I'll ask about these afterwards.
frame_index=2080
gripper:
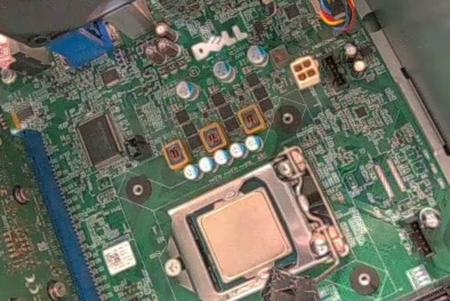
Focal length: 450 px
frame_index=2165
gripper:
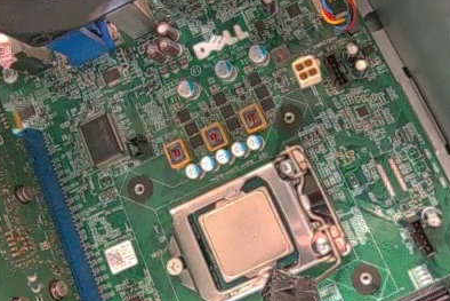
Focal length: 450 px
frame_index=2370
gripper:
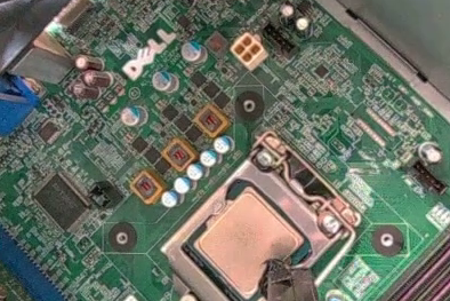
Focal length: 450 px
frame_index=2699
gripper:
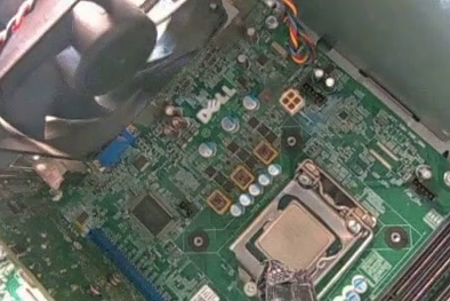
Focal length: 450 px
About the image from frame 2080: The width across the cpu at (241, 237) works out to 0.03 m.
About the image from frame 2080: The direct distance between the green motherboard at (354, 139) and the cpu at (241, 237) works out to 0.07 m.
